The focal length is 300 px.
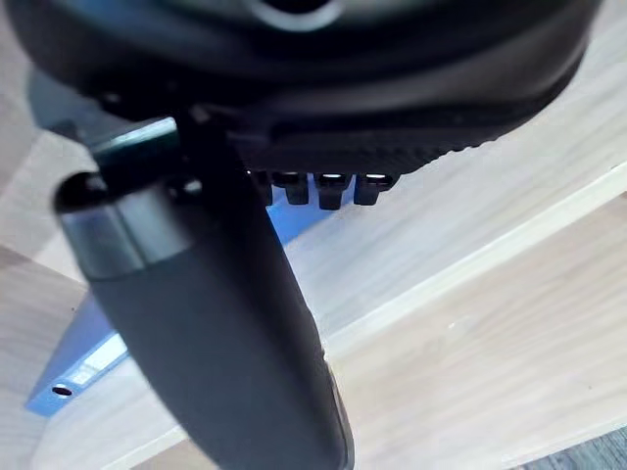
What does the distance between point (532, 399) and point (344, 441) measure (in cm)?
40.2

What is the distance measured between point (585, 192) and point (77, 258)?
0.151 meters

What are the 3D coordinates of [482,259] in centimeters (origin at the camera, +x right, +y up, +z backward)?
(6.8, -1.0, -12.3)

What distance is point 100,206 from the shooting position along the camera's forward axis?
0.043 m

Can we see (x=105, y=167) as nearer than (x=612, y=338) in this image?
Yes

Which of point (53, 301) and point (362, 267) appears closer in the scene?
point (362, 267)

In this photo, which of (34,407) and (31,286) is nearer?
(34,407)

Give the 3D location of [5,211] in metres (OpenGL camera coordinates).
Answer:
(-0.465, 0.037, -0.429)

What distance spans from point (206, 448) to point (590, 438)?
457mm

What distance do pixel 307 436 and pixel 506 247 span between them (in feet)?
0.338

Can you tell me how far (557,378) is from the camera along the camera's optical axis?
0.355 meters

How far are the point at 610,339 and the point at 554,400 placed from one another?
0.317ft

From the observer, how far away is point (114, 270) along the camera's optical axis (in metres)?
0.045

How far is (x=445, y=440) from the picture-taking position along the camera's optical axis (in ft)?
1.304

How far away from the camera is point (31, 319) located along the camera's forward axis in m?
0.434

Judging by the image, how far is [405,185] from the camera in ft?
0.572

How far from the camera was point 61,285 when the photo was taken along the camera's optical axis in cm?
49.2

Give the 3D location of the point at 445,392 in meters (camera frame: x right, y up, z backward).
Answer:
(0.174, -0.216, -0.409)

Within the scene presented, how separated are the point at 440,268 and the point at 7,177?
552 mm

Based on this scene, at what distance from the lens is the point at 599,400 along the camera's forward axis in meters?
0.324

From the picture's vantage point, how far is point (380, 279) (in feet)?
0.491

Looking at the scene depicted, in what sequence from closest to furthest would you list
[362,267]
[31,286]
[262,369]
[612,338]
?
[262,369] < [362,267] < [612,338] < [31,286]

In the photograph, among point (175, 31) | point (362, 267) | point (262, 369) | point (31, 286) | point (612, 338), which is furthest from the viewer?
point (31, 286)
